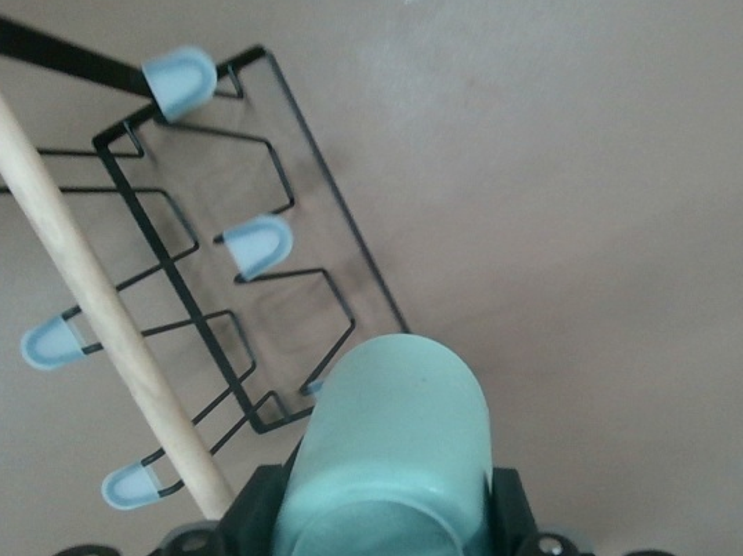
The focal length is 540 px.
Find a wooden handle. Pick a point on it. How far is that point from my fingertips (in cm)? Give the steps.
Where the fingertips would meet: at (390, 493), depth: about 16.4 cm
Wooden handle: at (15, 157), depth: about 16.1 cm
Ahead = object depth - fingertip depth = 16.1 - 16.4 = -0.3 cm
Right of the fingertips: about -11.4 cm
Down from the fingertips: about -10.3 cm
Straight-line distance = sqrt(ahead^2 + right^2 + down^2) = sqrt((-0.3)^2 + (-11.4)^2 + (-10.3)^2) = 15.4 cm
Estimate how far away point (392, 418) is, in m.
0.150
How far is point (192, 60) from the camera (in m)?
0.233
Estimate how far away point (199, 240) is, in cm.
36.6
